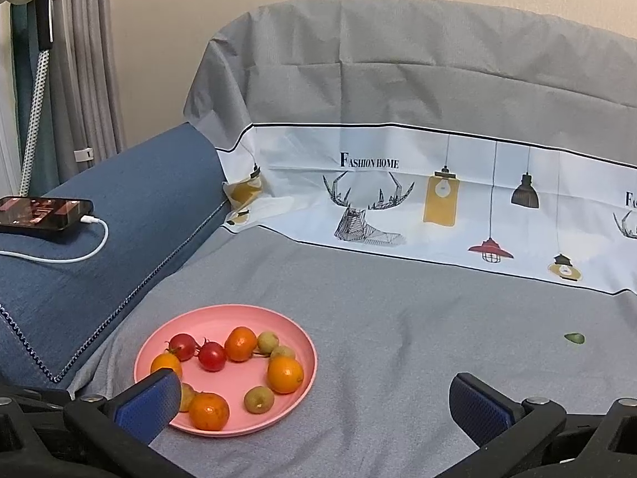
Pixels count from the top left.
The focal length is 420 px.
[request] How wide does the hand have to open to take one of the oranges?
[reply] About 38 millimetres.
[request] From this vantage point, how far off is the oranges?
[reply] About 411 millimetres.
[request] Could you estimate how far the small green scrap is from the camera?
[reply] About 488 millimetres.
